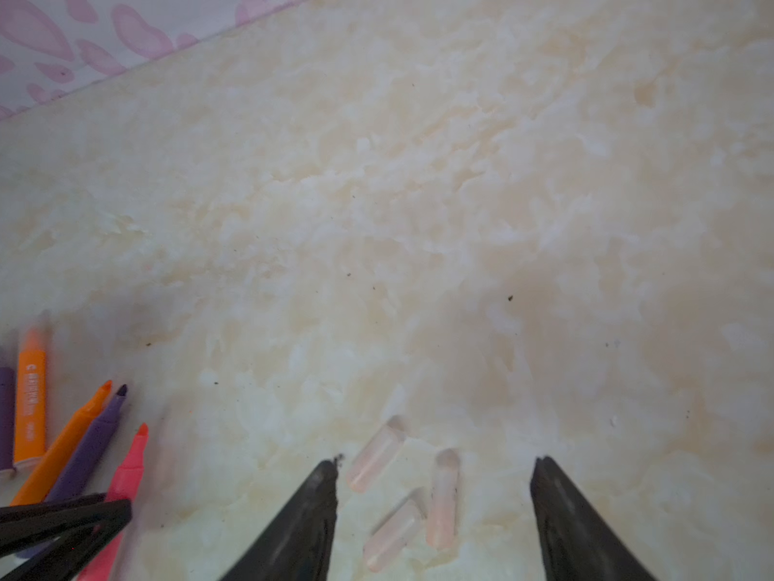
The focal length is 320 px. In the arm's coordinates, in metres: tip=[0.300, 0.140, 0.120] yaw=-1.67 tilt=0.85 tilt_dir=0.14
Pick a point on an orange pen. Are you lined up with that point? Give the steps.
Orange pen: at (50, 468)
Where the gripper would land, going straight down: (477, 446)
Gap right in the image ≈ -0.329 m
Gap up in the image ≈ -0.018 m
Image right, in the arm's axes = (cos(yaw), sin(yaw)) = (cos(-1.67), sin(-1.67)) = (-0.099, -0.995)
Image up, in the arm's axes = (-sin(yaw), cos(yaw)) = (0.995, -0.099)
Move = gap right × image right + gap up × image up = -0.329 × (-0.099, -0.995) + (-0.018) × (0.995, -0.099) = (0.015, 0.329) m
New position = tip + move = (0.300, 0.140) + (0.015, 0.329) = (0.315, 0.469) m
Length of the move = √(0.015² + 0.329²) = 0.329 m
Lined up (within 0.02 m)? 0.329 ≥ 0.02, so no
